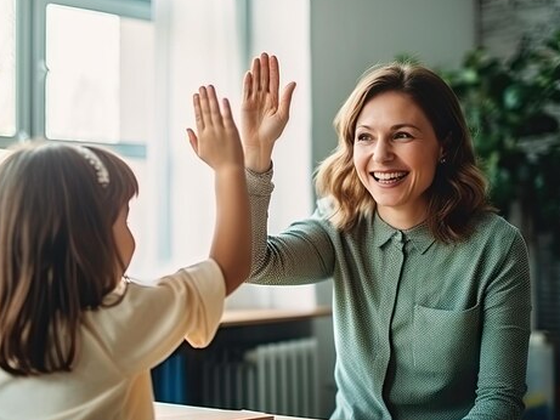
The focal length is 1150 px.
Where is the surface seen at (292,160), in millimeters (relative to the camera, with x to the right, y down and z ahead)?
(47, -192, 4502)

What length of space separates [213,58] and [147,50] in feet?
0.81

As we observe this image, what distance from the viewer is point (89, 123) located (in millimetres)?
4089

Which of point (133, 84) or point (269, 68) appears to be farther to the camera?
point (133, 84)

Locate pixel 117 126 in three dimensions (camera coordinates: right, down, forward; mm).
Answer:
(-594, -304, 4185)

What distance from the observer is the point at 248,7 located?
15.0 ft

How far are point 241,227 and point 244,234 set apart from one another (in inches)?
0.5

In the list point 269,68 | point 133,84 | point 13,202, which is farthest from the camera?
point 133,84

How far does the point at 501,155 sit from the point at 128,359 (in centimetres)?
346

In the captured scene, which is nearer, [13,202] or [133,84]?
[13,202]

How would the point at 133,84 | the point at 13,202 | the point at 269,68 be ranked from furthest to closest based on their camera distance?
1. the point at 133,84
2. the point at 269,68
3. the point at 13,202

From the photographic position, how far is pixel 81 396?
1.43 m

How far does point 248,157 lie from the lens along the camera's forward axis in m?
2.15

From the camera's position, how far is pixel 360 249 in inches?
93.9

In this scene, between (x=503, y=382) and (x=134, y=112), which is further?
(x=134, y=112)

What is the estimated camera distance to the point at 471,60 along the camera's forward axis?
476cm

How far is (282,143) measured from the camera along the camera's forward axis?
454 centimetres

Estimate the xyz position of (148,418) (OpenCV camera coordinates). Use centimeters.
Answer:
(-17, 28, 151)

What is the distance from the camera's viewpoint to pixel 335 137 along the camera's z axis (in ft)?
15.2

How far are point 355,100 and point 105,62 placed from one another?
76.2 inches

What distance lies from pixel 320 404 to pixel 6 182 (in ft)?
10.5

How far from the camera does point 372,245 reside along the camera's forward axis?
2.37m

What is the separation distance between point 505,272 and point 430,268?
0.15 m
